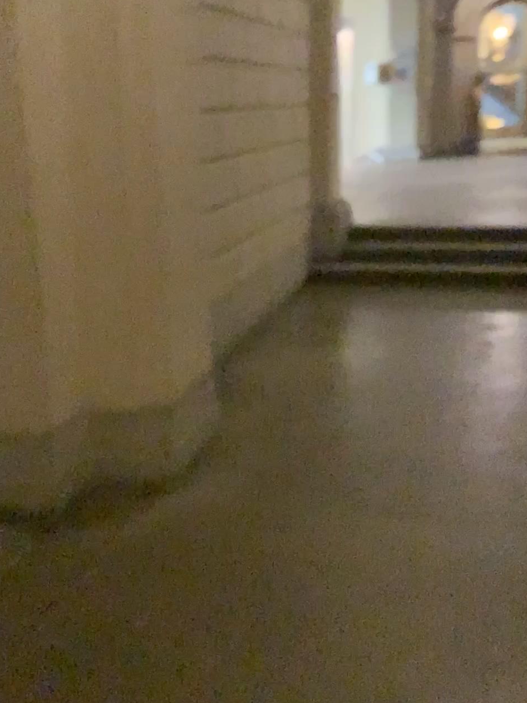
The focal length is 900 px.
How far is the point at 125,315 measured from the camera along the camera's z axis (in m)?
3.45

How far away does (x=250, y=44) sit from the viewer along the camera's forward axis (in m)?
4.72

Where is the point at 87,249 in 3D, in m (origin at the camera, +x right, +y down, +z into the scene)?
(-0.66, -0.38, 3.37)

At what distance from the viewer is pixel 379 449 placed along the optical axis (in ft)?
13.0

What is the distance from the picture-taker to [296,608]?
2760 mm

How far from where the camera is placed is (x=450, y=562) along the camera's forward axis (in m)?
3.02

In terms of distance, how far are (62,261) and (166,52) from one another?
0.86 meters

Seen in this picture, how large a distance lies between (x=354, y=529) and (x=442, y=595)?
1.63 ft

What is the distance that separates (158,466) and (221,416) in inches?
29.6

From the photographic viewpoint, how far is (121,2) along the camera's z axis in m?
3.18

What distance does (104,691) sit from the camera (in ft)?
7.81

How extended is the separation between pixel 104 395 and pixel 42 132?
1.01m

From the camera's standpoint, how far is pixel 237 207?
447cm

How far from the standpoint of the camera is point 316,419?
14.2 feet

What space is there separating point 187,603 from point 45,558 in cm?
58

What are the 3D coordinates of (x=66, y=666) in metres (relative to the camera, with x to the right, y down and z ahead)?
(-0.53, 0.85, 2.49)

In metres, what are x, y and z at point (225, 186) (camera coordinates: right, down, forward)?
(-0.18, -0.76, 4.15)
